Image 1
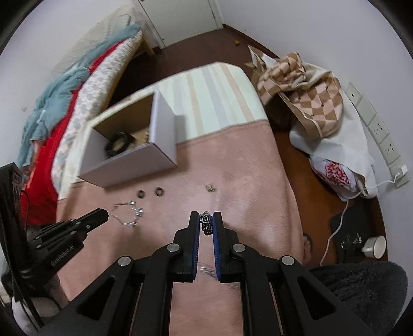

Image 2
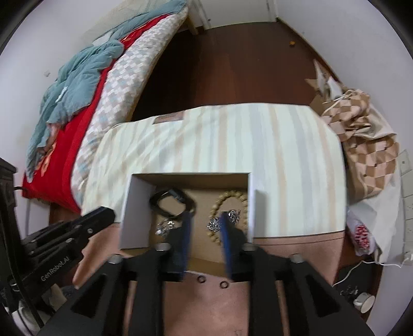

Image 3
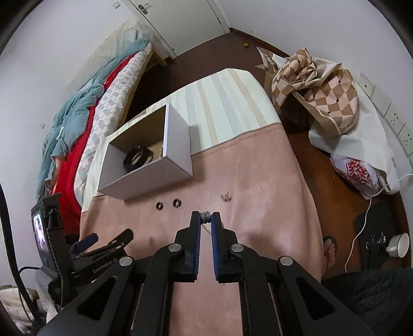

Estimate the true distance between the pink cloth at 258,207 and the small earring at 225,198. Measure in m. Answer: around 0.047 meters
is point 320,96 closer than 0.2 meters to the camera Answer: no
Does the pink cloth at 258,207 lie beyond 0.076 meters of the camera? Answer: yes
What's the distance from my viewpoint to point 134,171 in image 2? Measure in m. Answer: around 0.307 meters
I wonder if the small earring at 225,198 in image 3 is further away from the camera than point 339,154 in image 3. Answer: no
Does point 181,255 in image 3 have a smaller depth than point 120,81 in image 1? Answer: yes
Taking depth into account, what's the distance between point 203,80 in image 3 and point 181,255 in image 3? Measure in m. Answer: around 0.395 meters
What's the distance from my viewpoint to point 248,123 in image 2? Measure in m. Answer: around 0.268 meters
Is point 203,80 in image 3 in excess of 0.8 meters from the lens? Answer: no
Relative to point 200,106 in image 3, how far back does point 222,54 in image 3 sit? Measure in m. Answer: around 0.945 meters
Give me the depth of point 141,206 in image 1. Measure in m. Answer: around 0.238 meters
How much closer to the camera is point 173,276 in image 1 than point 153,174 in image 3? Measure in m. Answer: 0.167 meters
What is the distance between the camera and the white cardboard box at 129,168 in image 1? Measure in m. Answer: around 0.228 meters
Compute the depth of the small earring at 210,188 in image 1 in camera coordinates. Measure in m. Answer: around 0.217 meters
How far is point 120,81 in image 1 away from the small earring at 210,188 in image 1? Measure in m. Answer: around 2.047 meters
